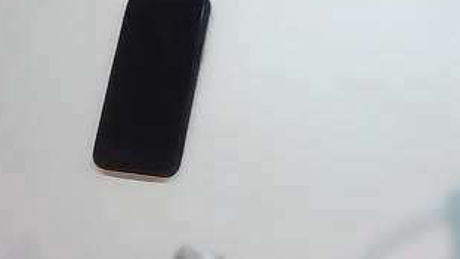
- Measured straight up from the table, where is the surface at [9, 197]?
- 0 mm
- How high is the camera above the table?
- 493 mm
